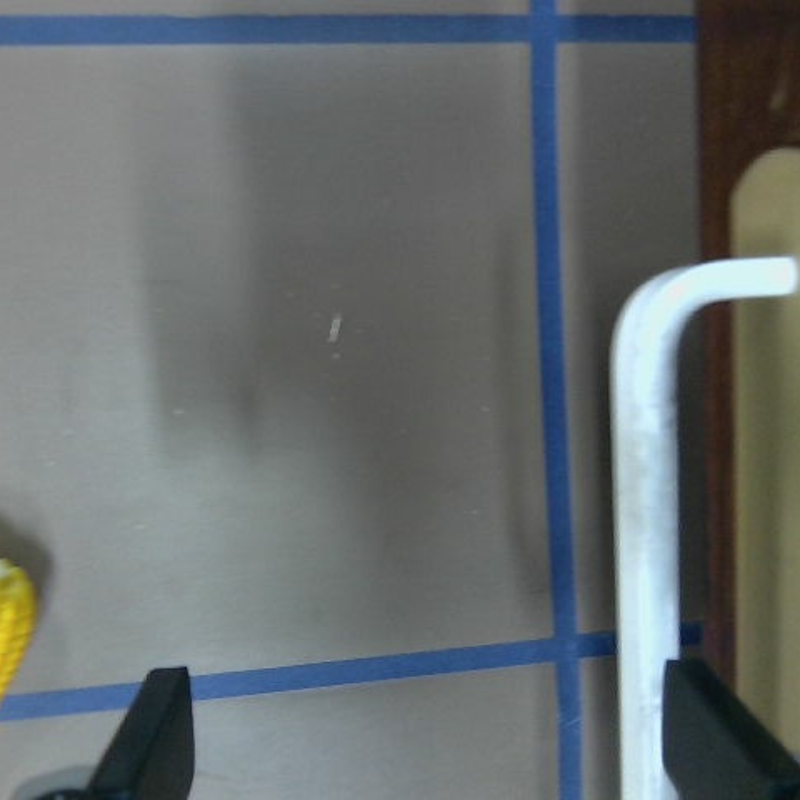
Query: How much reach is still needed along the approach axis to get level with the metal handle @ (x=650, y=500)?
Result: ~4.0 cm
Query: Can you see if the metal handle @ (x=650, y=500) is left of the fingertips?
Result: nope
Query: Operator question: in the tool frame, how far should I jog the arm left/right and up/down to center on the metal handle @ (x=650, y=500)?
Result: right by 6.1 cm, then up by 2.8 cm
